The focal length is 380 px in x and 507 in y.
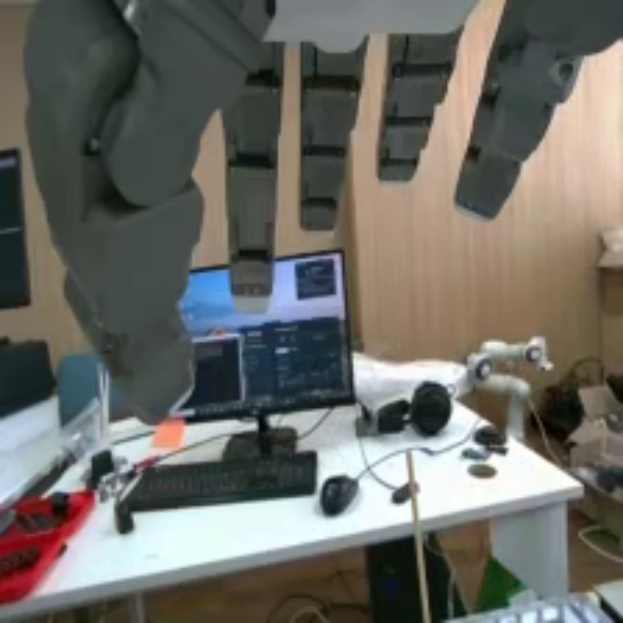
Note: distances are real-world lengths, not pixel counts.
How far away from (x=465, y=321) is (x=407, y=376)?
177.5 centimetres

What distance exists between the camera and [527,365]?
9.541ft

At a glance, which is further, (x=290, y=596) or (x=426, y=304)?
(x=426, y=304)

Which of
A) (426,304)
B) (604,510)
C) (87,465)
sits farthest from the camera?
(426,304)

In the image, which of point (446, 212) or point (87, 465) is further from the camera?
point (446, 212)

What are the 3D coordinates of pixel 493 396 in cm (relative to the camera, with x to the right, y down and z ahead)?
(133.0, 48.5, 283.4)

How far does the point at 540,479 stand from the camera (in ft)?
2.541

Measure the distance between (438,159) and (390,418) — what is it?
6.608ft

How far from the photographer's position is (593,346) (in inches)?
117.85

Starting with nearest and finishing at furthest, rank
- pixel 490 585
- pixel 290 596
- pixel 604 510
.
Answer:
1. pixel 490 585
2. pixel 290 596
3. pixel 604 510

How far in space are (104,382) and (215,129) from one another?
1.750m

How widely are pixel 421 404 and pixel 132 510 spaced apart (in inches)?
28.49

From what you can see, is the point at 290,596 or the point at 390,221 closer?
the point at 290,596

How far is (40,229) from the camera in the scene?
2.454 meters

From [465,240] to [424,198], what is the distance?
0.384 meters

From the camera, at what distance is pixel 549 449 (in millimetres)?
2647

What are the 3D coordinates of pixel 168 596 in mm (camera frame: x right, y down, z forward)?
(-684, 1003, 1756)

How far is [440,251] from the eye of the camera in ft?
8.766

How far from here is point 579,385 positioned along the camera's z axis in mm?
2902

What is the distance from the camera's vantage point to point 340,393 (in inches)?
40.23

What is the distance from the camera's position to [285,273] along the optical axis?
41.39 inches

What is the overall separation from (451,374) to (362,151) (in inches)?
67.04

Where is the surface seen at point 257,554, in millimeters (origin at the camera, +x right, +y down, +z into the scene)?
(-102, 324, 667)
